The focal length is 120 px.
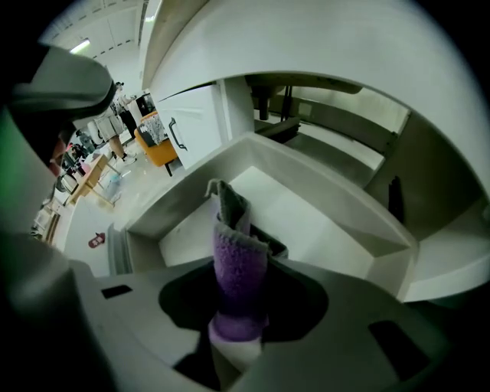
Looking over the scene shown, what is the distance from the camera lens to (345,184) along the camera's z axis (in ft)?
0.288

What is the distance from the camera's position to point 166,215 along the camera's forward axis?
0.140m

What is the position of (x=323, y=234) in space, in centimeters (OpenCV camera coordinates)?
(9.3, 4.5, 11.9)

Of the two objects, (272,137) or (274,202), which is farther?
(272,137)

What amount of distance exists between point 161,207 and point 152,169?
1.598m

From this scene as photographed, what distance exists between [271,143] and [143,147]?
1099 millimetres

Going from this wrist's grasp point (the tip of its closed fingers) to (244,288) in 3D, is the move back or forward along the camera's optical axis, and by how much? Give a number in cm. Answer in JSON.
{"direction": "back", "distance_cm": 4.0}

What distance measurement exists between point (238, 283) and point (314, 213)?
12.0 centimetres

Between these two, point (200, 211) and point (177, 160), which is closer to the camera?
point (200, 211)

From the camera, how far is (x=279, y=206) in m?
0.150

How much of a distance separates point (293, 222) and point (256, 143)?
11.3cm

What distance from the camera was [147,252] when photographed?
11.8 centimetres

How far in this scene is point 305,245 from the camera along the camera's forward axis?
0.119 m

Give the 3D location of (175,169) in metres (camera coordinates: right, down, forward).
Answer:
(-0.767, -0.304, 1.117)

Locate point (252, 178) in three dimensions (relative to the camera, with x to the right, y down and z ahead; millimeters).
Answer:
(10, -29, 181)

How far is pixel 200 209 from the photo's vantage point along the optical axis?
0.170m

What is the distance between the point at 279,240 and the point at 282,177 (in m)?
0.081

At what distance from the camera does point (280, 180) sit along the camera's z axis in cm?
15.8

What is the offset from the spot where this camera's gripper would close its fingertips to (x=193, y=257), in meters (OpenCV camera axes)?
(-0.061, 0.027, 0.028)

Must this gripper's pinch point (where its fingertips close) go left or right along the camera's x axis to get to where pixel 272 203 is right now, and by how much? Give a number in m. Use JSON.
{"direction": "right", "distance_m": 0.043}

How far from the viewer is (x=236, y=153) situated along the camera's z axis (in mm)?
158

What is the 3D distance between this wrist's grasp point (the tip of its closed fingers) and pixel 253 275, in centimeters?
4.0

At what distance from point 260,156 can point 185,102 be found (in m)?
0.176

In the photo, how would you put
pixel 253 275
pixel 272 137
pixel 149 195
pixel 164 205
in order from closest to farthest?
pixel 253 275
pixel 164 205
pixel 272 137
pixel 149 195

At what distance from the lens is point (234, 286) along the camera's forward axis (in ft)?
0.218

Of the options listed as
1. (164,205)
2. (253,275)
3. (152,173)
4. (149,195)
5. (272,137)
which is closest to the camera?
(253,275)

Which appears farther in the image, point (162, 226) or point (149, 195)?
point (149, 195)
